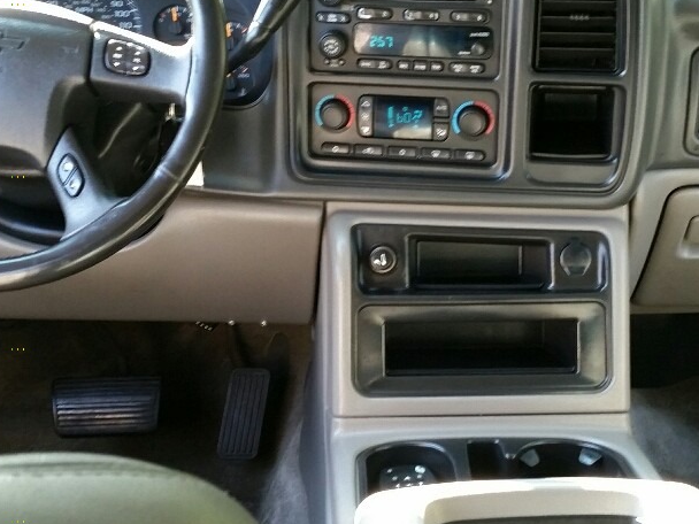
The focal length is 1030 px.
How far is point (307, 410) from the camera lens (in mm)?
2021

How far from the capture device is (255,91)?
155 cm

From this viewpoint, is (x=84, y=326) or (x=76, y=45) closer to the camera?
(x=76, y=45)

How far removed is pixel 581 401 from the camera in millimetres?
1605

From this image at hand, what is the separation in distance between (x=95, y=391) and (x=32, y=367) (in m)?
0.18

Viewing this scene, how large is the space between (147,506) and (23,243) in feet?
2.70

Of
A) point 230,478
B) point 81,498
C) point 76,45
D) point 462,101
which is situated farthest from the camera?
point 230,478

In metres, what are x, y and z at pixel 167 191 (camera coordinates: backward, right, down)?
(-1.22, -0.21, -0.08)

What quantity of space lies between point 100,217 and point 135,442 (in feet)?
3.51

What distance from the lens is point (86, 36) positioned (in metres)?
1.27

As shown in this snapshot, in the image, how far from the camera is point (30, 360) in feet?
7.33

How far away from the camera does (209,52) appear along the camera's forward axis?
1214 mm

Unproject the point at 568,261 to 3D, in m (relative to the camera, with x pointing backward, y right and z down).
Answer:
(-1.64, 0.35, 0.00)

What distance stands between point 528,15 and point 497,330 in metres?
0.51

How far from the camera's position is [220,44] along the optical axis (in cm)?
122

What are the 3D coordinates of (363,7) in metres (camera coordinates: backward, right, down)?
(-1.49, 0.02, -0.37)

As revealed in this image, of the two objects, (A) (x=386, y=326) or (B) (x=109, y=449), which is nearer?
(A) (x=386, y=326)

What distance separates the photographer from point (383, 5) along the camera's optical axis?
149 cm

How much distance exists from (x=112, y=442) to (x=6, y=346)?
303 mm

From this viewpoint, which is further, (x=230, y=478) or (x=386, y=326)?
(x=230, y=478)

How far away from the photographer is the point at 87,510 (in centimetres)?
91

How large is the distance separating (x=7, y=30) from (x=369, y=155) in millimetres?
558

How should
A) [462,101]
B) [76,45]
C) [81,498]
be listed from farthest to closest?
[462,101] → [76,45] → [81,498]
